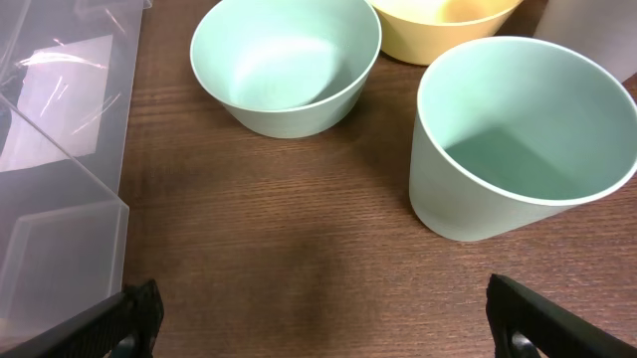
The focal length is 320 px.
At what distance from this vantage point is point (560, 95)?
5.43 inches

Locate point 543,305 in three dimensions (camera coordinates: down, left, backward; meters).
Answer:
(0.029, -0.053, -0.074)

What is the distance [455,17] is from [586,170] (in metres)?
0.181

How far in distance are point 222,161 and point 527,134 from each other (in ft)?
0.589

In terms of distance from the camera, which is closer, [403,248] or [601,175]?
[601,175]

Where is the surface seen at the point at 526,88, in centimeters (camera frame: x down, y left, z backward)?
(-4.1, -9.6, -14.7)

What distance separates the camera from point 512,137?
16.9cm

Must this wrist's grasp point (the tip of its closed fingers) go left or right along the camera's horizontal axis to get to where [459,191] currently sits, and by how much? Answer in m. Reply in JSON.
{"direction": "right", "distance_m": 0.054}

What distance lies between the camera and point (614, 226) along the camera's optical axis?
17.8 centimetres

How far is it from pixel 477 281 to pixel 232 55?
0.217 metres

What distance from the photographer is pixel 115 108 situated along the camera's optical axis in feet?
0.776

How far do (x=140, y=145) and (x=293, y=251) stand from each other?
138 mm

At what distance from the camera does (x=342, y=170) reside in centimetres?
20.8

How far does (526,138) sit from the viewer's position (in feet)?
0.534

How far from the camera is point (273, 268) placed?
184 mm

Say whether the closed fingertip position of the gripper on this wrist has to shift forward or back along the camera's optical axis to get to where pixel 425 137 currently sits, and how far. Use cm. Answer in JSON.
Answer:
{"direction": "forward", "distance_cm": 2.3}

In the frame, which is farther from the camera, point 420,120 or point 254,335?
point 254,335

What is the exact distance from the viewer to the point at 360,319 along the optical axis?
168mm

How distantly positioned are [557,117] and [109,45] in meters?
0.294

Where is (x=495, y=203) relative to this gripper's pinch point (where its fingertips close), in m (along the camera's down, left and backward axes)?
(-0.026, -0.063, -0.018)

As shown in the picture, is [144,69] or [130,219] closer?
[130,219]

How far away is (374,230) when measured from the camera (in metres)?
0.189

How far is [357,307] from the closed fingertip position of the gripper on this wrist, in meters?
0.086

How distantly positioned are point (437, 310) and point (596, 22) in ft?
0.552

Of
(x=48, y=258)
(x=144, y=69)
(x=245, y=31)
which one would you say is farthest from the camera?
(x=144, y=69)

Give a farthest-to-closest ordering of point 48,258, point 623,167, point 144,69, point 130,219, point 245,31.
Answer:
point 144,69, point 245,31, point 130,219, point 48,258, point 623,167

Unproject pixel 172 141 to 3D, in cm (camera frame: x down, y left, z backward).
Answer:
(-2.6, 10.2, -23.0)
